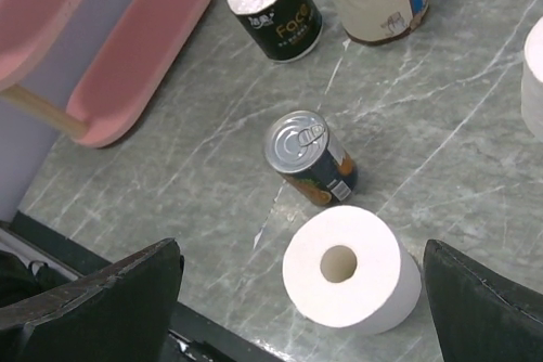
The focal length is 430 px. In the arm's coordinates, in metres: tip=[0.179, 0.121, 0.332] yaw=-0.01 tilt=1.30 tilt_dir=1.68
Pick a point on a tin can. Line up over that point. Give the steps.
Tin can: pixel (304, 151)
Spot straight below the gripper: (440, 333)
Offset right in the picture ≈ -0.102 m
Offset up in the picture ≈ 0.172 m
Picture right, in the arm's axes = (cos(yaw), sin(yaw)) = (cos(-0.01), sin(-0.01)) = (1.000, -0.010)
Picture up, in the arm's axes = (-sin(yaw), cos(yaw)) = (0.010, 1.000)
Move = offset right × picture right + offset up × picture up = -0.102 × (1.000, -0.010) + 0.172 × (0.010, 1.000) = (-0.100, 0.173) m
New position = tip + move = (0.179, 0.121) + (-0.100, 0.173) = (0.079, 0.294) m
Length of the move = √((-0.100)² + 0.173²) = 0.200 m
Already lined up (within 0.02 m)? 0.200 ≥ 0.02, so no
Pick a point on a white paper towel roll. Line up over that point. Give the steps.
White paper towel roll: pixel (352, 278)
Spot straight below the gripper: (440, 333)
Offset right in the picture ≈ -0.056 m
Offset up in the picture ≈ 0.039 m
Picture right, in the arm's axes = (cos(yaw), sin(yaw)) = (cos(-0.01), sin(-0.01)) = (1.000, -0.010)
Picture up, in the arm's axes = (-sin(yaw), cos(yaw)) = (0.010, 1.000)
Move = offset right × picture right + offset up × picture up = -0.056 × (1.000, -0.010) + 0.039 × (0.010, 1.000) = (-0.056, 0.040) m
New position = tip + move = (0.179, 0.121) + (-0.056, 0.040) = (0.123, 0.161) m
Length of the move = √((-0.056)² + 0.040²) = 0.069 m
Already lined up (within 0.02 m)? 0.069 ≥ 0.02, so no
